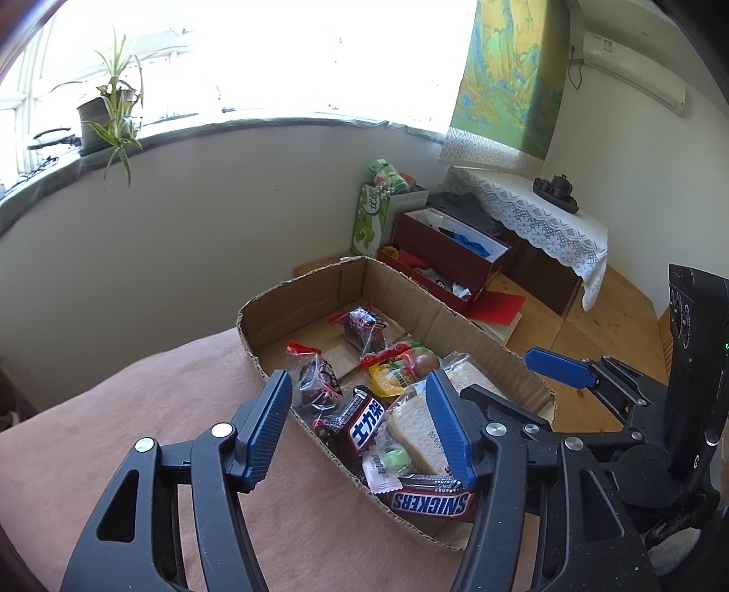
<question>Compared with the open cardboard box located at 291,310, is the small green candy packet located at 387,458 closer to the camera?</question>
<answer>yep</answer>
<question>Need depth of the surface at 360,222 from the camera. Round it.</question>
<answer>~86cm</answer>
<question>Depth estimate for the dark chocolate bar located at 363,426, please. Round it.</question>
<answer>~19cm</answer>
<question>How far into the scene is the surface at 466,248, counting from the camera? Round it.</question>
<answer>~67cm</answer>
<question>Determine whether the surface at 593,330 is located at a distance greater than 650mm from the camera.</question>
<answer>yep</answer>
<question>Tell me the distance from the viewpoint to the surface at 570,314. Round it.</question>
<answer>~89cm</answer>
